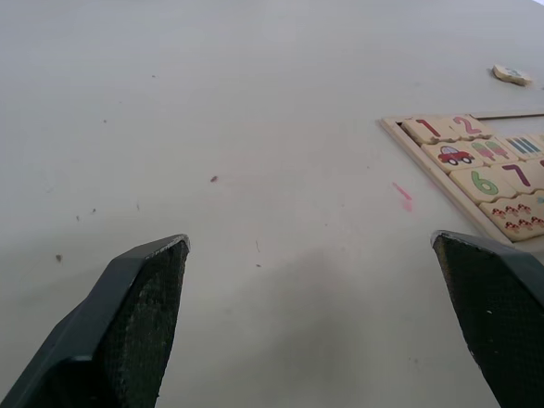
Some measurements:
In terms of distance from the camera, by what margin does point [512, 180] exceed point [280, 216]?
55 millimeters
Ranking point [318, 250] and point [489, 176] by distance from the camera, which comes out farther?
point [489, 176]
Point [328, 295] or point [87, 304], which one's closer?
point [87, 304]
